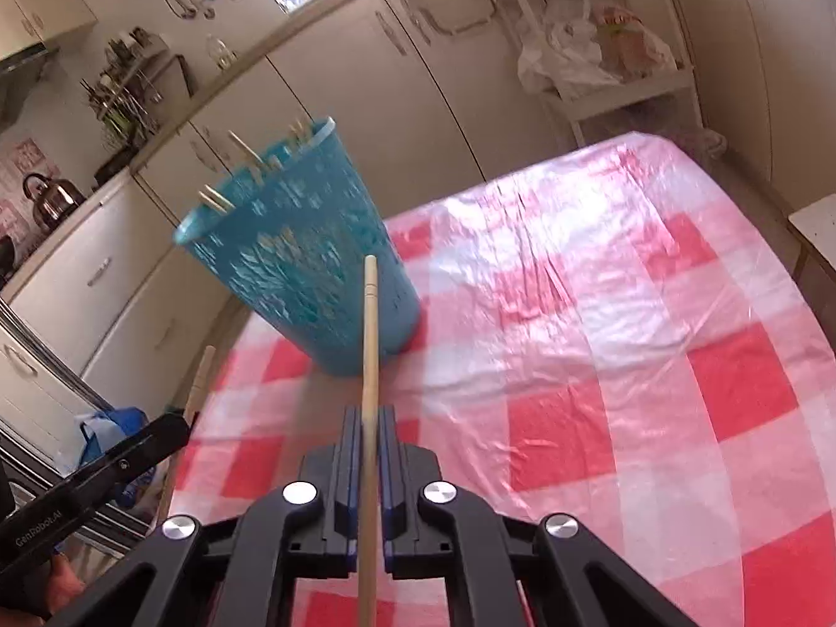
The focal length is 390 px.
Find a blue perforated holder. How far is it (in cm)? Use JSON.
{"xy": [292, 246], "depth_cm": 21.2}
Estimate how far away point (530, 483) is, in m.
0.170
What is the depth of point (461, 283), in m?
0.302
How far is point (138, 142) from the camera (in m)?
1.389
